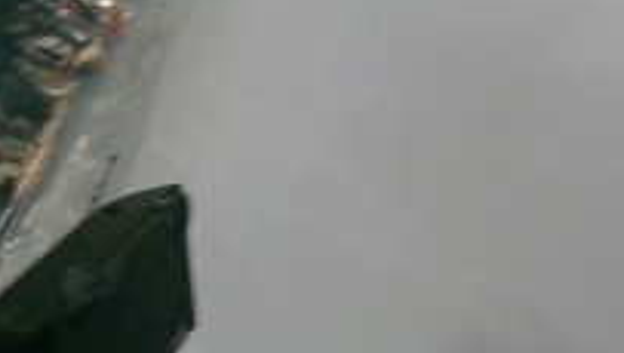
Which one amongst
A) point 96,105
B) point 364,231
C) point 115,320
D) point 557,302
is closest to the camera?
point 115,320

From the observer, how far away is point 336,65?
212 mm

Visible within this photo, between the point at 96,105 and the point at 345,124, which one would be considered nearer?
the point at 345,124

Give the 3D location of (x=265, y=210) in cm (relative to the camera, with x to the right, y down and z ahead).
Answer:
(-1.2, 0.9, 18.7)

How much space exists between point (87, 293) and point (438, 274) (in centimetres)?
10.9

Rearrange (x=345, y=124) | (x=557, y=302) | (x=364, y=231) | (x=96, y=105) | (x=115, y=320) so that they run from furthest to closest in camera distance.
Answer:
(x=96, y=105) → (x=345, y=124) → (x=364, y=231) → (x=557, y=302) → (x=115, y=320)

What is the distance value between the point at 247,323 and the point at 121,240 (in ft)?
0.30

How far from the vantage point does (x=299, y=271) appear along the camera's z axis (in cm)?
17.4

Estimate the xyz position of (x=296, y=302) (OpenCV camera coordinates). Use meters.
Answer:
(-0.003, 0.032, 0.169)

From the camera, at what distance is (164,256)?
8.8 centimetres

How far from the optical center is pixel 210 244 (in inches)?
7.25

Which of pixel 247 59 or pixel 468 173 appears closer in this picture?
pixel 468 173

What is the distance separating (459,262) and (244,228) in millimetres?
59

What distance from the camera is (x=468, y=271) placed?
0.537 ft

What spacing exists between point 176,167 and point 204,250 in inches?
1.20

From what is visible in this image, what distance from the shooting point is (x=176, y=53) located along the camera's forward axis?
0.751 feet

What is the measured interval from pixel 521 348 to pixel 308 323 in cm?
5.1

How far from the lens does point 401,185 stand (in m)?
0.18

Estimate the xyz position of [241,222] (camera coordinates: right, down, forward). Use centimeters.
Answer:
(-1.8, 1.3, 18.6)

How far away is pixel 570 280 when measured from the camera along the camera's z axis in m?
0.16

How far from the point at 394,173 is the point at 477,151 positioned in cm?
2.4

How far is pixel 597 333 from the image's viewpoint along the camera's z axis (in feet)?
0.49

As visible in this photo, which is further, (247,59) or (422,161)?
(247,59)
